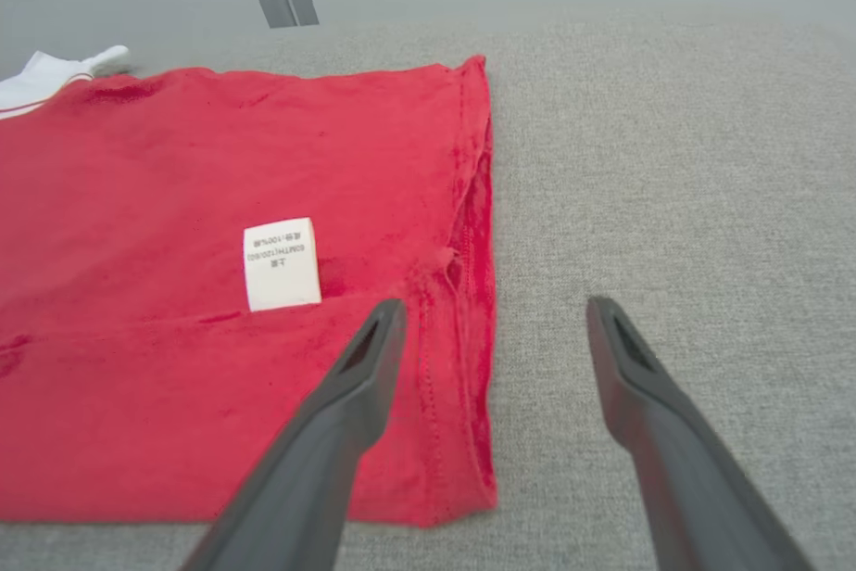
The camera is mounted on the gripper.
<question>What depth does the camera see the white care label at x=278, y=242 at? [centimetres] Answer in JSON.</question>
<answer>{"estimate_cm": 17}</answer>
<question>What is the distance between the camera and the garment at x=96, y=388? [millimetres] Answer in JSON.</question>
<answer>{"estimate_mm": 165}</answer>
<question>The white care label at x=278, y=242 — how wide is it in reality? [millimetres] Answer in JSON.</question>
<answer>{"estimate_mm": 27}</answer>
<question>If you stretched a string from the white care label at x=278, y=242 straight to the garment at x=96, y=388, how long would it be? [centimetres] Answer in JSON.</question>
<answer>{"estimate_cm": 9}</answer>
